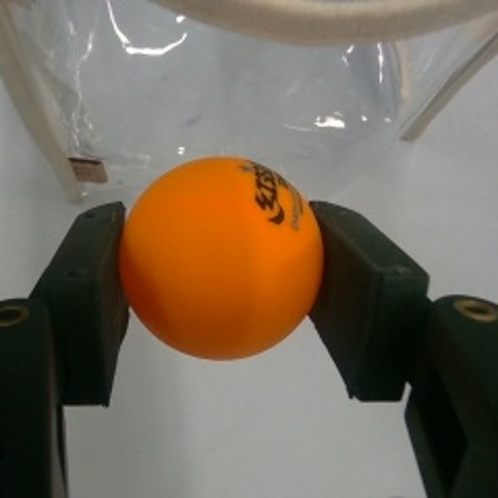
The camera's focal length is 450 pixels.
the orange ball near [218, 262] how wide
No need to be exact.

Approximately 4 cm.

